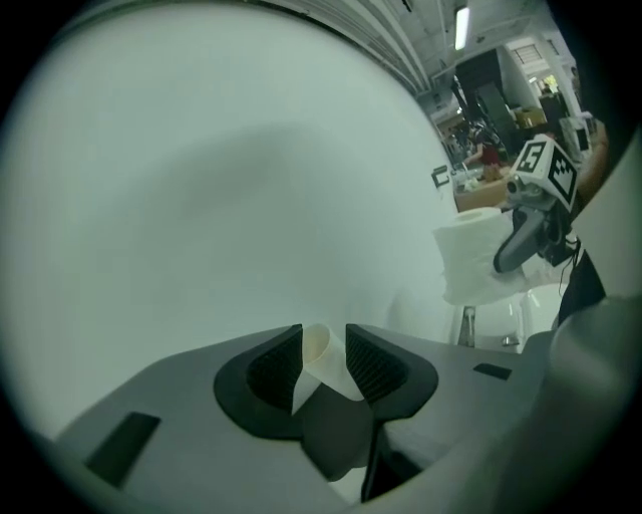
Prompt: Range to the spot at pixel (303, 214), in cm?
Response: approx. 19.0 cm

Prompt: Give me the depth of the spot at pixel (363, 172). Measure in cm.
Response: approx. 28.5 cm

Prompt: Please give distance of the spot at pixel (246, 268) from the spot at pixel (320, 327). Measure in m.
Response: approx. 0.115 m

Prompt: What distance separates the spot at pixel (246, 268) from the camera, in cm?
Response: approx. 14.3 cm

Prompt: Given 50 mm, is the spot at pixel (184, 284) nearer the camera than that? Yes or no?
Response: no

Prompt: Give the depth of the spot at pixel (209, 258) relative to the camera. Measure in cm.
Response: approx. 12.4 cm

